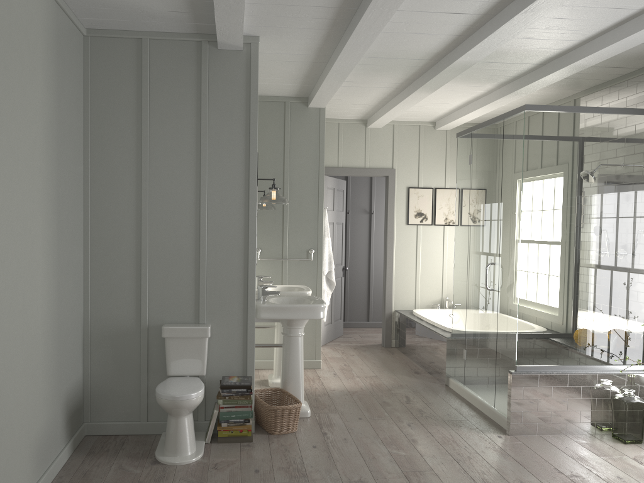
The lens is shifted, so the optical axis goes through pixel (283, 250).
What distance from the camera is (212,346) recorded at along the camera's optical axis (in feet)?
12.8

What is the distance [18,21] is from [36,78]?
1.02ft

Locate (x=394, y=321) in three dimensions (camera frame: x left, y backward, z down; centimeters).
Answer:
(-138, -688, 88)

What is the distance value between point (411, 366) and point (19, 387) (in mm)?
4234

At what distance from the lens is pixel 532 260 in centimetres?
398

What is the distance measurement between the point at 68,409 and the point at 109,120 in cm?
191

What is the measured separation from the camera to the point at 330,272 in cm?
591

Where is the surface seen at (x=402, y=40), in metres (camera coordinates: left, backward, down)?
(-0.83, -3.87, -1.46)

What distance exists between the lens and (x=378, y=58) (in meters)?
4.30

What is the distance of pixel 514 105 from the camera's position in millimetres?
5876

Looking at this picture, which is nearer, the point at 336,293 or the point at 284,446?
the point at 284,446

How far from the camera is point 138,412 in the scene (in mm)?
3889

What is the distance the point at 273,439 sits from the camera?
385 cm

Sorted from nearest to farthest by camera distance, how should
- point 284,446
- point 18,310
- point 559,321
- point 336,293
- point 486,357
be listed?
point 18,310, point 284,446, point 559,321, point 486,357, point 336,293

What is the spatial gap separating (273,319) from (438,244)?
3.30 metres

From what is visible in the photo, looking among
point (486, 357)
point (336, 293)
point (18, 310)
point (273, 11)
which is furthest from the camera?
point (336, 293)

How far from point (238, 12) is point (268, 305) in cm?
199

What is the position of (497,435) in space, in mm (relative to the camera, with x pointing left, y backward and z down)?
(-1534, -3986, 1329)

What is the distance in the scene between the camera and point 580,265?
13.2ft

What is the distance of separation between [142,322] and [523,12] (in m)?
3.05

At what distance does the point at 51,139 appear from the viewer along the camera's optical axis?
312cm

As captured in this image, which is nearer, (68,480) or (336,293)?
(68,480)

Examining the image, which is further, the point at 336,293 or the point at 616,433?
the point at 336,293
